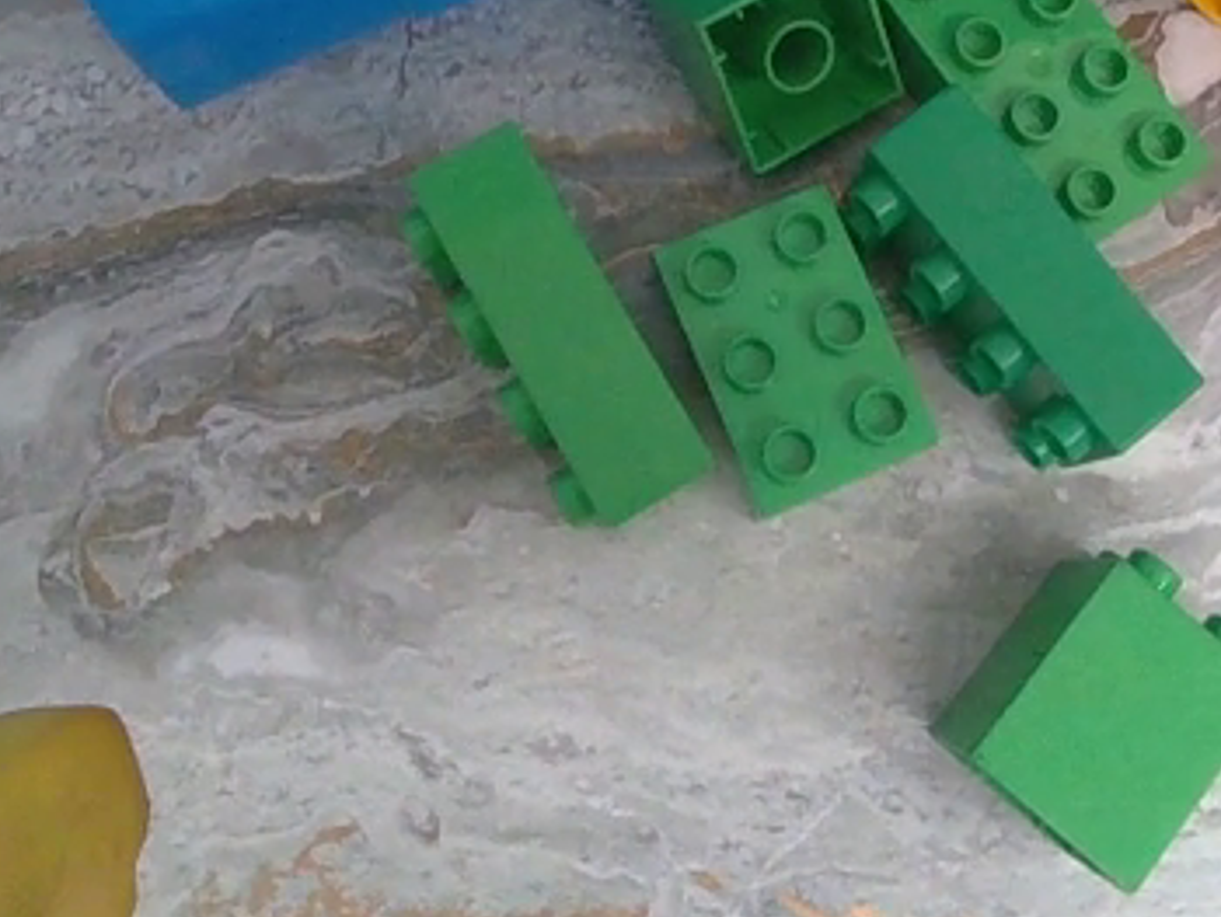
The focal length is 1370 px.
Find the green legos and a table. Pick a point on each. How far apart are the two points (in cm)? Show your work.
Green legos: pixel (818, 339), depth ~ 22.4 cm
Table: pixel (15, 402), depth ~ 22.9 cm
Gap in the image plane ~ 13.6 cm
Depth gap = 22.9 - 22.4 = 0.5 cm
Straight-line distance = sqrt(gap in the image plane**2 + depth gap**2) = sqrt(13.6**2 + 0.5**2) = 13.6 cm
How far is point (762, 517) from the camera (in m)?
0.22
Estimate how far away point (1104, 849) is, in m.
0.20
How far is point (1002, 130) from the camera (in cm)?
23.9
